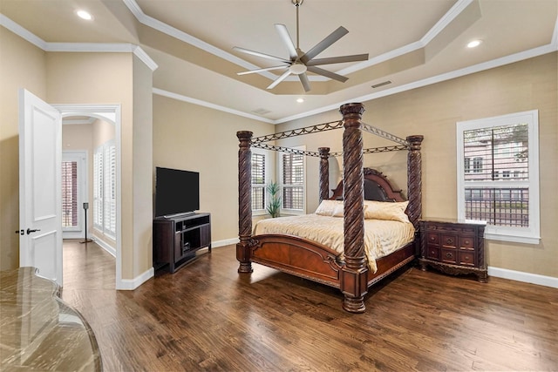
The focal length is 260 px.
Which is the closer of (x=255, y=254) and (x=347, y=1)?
(x=347, y=1)

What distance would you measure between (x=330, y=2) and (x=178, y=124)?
3.39 m

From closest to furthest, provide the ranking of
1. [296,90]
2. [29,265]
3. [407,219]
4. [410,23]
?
1. [29,265]
2. [410,23]
3. [407,219]
4. [296,90]

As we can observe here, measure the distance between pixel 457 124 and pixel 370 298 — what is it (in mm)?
3060

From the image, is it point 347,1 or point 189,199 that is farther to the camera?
point 189,199

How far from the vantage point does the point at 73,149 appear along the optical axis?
22.7 ft

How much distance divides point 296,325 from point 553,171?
3.80 metres

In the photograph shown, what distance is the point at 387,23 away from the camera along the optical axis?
10.9 feet

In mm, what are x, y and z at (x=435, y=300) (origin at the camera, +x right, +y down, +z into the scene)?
(1795, 1320, 2943)

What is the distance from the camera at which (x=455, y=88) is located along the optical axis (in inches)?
160

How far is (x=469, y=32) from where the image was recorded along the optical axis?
303 cm

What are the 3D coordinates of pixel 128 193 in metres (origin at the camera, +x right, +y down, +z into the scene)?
(-1.96, 0.10, 3.35)

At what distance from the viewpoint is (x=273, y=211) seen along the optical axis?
6.59 metres

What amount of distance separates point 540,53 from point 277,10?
350 cm

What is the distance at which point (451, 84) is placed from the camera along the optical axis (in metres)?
4.12

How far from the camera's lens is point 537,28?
2979mm

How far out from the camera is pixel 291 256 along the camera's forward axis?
341 centimetres

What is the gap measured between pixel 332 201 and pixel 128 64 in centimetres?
382

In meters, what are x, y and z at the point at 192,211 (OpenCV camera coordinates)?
(-1.66, 0.48, 4.91)

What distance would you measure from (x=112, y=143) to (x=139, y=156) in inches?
108

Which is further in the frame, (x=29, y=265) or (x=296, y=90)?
(x=296, y=90)

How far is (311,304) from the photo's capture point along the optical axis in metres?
2.89

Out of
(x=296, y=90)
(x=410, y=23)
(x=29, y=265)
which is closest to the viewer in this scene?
(x=29, y=265)
